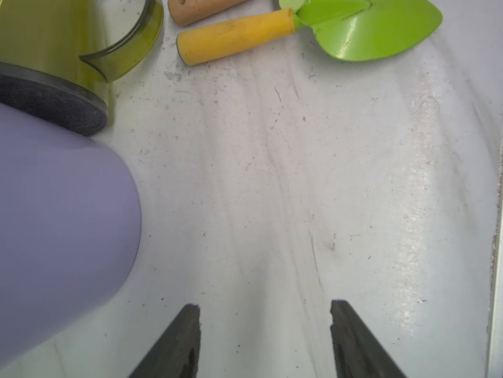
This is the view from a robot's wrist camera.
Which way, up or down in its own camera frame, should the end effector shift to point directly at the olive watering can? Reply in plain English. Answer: In the camera picture, the jaws need to travel toward the olive watering can by going up.
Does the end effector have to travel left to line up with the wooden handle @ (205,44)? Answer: Yes
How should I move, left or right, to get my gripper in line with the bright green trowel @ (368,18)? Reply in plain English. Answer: Aligning the TCP with the bright green trowel @ (368,18) requires a shift to the right.
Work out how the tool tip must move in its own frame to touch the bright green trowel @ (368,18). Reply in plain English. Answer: Measured from the fingertips in the gripper's own frame, the bright green trowel @ (368,18) lies 3.2 inches right, 4.1 inches up and 5.5 inches forward.
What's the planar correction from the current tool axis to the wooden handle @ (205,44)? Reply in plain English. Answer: In the tool frame, pointing the fingers straight at the wooden handle @ (205,44) calls for a shift of 1.6 inches left and 3.5 inches up.
